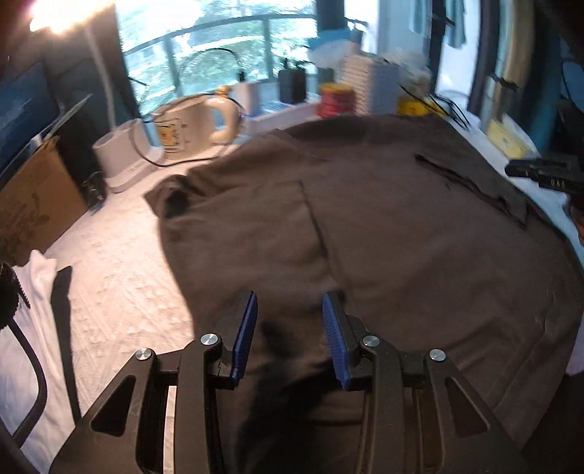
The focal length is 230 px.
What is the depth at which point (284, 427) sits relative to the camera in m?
0.089

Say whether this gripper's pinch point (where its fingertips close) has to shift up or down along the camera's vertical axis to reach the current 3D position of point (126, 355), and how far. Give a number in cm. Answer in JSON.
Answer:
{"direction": "down", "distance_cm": 4.6}

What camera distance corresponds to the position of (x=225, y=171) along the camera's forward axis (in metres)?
0.209

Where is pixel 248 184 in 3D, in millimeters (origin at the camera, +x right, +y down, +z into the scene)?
(-40, -55, 209)

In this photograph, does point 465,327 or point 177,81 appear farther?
point 177,81

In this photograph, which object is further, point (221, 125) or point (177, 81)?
point (177, 81)

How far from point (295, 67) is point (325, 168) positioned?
0.208 metres

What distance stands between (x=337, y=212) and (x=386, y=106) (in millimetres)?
268

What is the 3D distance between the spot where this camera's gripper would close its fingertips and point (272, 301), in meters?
0.010

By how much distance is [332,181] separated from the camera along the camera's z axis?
0.689ft

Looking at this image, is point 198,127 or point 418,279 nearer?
point 418,279

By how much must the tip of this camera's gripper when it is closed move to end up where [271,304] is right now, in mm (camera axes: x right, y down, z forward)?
(-11, 3, 1)

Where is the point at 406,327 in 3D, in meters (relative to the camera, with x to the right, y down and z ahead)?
(0.073, 0.054, 0.120)

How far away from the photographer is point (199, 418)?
4.2 centimetres

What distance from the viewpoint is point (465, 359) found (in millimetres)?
99

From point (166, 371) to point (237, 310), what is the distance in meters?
0.043

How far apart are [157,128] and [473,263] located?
0.381m

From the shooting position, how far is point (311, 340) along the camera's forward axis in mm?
120

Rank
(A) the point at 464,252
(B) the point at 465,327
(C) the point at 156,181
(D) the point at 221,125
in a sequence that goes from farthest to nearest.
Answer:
(D) the point at 221,125 → (C) the point at 156,181 → (A) the point at 464,252 → (B) the point at 465,327

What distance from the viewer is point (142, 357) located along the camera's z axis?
0.061m

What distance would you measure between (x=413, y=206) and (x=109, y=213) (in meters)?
0.338

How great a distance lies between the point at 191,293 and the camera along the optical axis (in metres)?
0.135

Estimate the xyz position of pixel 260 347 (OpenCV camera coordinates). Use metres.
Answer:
(-0.017, 0.061, 0.117)

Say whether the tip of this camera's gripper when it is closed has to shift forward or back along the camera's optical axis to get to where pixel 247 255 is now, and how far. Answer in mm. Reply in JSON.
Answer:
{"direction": "forward", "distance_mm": 25}

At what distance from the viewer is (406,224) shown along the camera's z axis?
0.174 meters

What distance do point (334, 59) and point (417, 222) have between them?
0.291 meters

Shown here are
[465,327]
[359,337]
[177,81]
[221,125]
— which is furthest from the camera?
[177,81]
